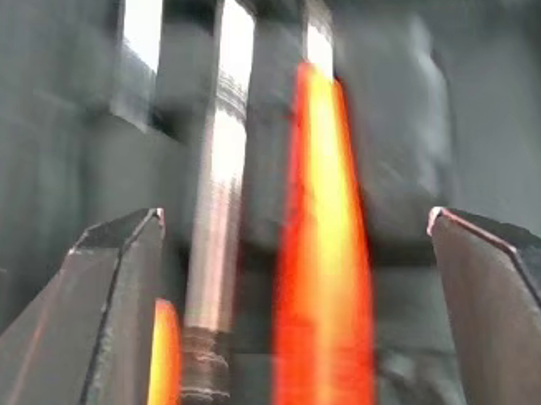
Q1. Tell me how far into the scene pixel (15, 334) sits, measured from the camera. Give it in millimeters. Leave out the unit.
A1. 70

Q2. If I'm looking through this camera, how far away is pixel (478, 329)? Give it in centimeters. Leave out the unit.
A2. 9.5

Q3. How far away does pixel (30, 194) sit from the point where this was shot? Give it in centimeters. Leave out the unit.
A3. 12.7

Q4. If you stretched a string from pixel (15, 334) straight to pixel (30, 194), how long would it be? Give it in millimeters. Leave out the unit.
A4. 62

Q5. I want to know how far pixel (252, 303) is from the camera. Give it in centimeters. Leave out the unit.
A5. 12.3

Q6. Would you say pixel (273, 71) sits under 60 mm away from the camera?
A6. no

